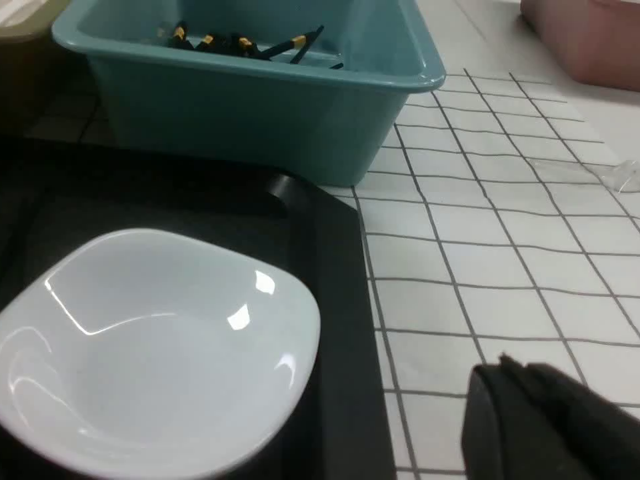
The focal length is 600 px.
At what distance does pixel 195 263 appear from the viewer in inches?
11.71

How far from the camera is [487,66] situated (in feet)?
2.166

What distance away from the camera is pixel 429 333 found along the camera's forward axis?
32.0 cm

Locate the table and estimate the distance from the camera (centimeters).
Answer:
(519, 267), 37.7 centimeters

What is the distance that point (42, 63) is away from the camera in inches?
16.08

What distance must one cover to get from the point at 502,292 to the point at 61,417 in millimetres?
244

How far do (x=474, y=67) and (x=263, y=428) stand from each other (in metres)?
0.530

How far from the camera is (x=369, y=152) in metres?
0.403

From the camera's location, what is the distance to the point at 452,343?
0.316 m

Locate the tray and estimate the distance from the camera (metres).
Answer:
(339, 299), 0.303 metres

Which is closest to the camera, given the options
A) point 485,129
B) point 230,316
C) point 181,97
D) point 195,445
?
point 195,445

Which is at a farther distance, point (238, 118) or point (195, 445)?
point (238, 118)

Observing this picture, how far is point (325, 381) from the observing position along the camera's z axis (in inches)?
10.25

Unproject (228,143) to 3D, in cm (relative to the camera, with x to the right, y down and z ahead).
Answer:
(-6.0, -6.3, 39.4)

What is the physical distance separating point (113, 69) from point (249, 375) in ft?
0.651

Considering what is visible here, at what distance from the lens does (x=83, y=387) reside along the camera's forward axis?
0.249 m

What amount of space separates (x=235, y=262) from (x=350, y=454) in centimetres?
11.0

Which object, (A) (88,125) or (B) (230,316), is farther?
(A) (88,125)

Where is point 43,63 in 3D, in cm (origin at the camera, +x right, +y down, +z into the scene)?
(-19.0, -12.2, 41.2)
